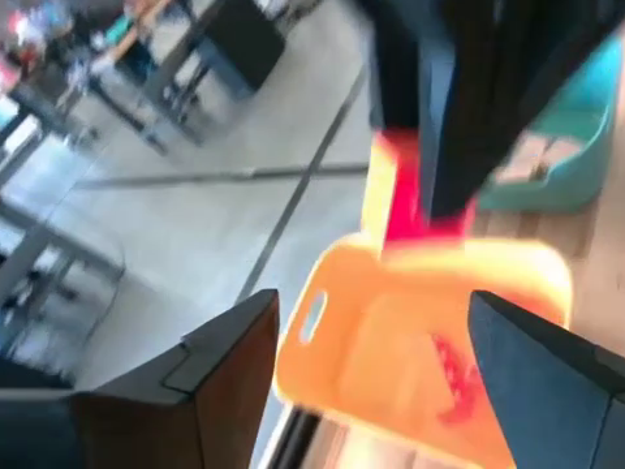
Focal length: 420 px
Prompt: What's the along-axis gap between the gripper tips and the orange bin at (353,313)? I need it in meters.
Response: around 0.25m

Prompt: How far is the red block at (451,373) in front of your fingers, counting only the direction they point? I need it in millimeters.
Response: around 180mm

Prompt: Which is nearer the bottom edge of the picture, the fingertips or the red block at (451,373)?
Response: the red block at (451,373)

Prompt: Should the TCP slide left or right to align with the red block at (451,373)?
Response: right

